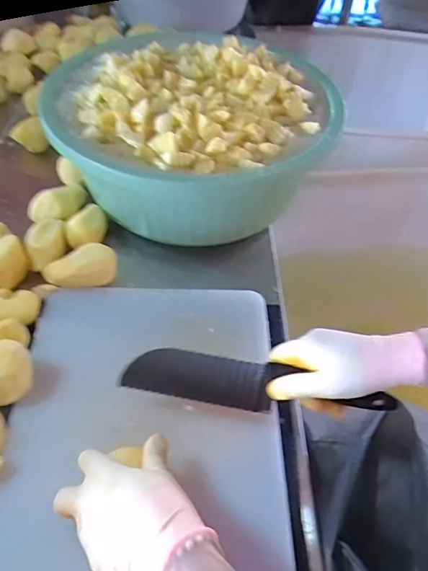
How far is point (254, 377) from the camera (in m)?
0.42
